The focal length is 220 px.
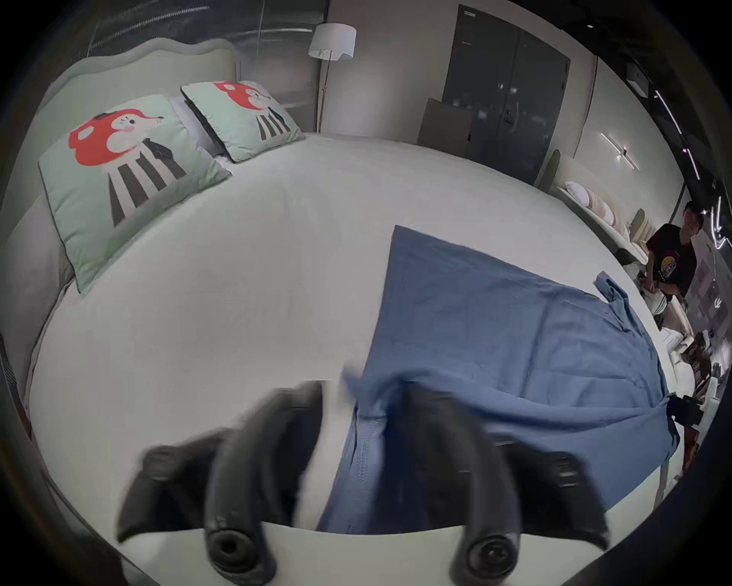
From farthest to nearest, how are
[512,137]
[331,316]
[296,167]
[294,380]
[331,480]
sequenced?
[512,137] → [296,167] → [331,316] → [294,380] → [331,480]

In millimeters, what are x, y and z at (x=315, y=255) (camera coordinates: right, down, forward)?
(-55, -41, 231)

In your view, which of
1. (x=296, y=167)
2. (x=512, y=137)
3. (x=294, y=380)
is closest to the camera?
(x=294, y=380)

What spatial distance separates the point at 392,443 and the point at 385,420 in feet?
0.052

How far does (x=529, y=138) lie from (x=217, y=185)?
3.058 m

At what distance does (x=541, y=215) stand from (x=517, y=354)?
58.6 centimetres

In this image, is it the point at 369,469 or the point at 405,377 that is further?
the point at 405,377

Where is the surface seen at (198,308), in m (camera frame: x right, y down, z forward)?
(-0.161, 0.015, 0.167)

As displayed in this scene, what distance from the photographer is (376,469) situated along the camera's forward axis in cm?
9.9

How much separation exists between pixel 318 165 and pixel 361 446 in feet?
1.841

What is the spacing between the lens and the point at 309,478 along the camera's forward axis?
96mm

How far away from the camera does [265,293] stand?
0.618ft

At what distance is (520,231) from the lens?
1.190 feet

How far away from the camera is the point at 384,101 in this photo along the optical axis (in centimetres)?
172.7

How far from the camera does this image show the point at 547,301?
22.5cm

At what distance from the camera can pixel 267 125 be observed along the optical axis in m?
0.545

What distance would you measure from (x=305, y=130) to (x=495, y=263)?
2.255m

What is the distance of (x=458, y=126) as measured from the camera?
1228 mm

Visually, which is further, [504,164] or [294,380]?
[504,164]

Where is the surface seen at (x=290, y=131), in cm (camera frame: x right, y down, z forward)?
(-29.3, -62.2, 65.3)

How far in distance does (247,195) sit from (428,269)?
0.340 m

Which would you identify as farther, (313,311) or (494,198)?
(494,198)

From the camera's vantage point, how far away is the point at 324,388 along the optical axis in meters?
0.139
